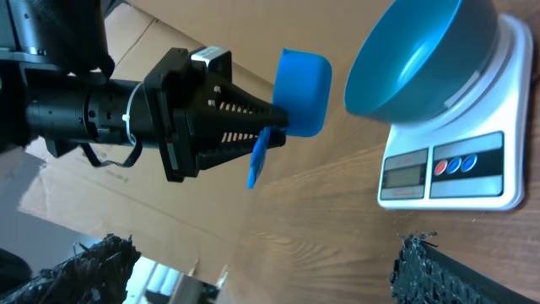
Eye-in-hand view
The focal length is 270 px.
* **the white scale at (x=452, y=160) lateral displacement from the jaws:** 6.8 inches to the right.
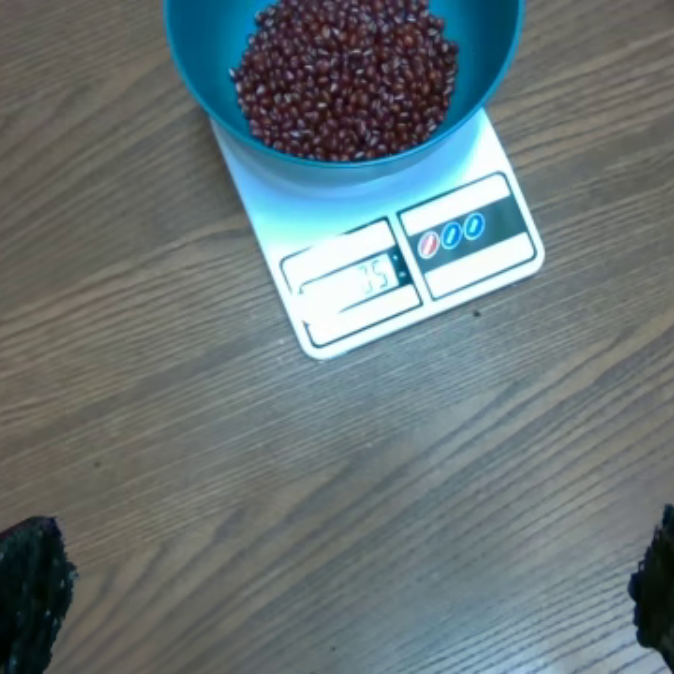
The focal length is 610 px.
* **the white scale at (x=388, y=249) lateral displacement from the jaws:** 0.5 inches to the right.
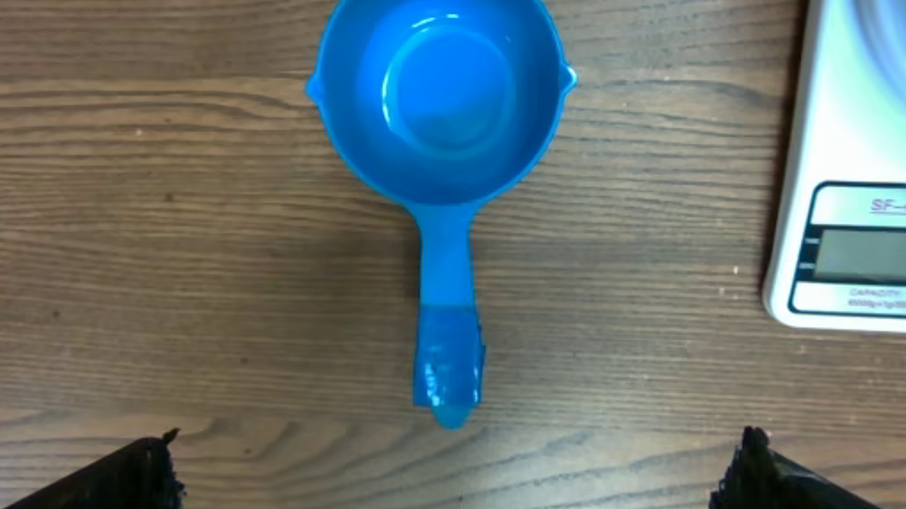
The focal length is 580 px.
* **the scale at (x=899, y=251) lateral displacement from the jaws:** 6.8 inches to the right.
